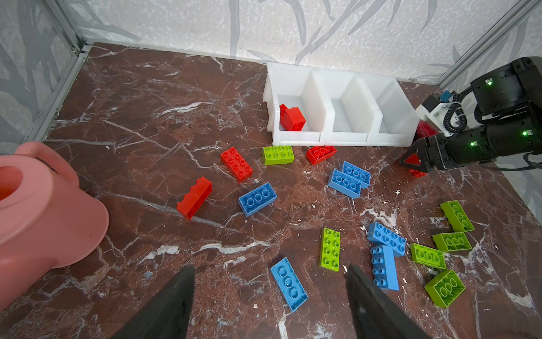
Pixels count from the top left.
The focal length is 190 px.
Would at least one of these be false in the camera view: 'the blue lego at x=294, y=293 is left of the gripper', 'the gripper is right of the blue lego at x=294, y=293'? yes
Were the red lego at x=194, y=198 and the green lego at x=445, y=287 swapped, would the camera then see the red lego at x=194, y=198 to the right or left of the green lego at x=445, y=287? right
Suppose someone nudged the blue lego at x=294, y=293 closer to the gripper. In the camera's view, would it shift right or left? left
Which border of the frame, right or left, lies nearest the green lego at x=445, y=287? right
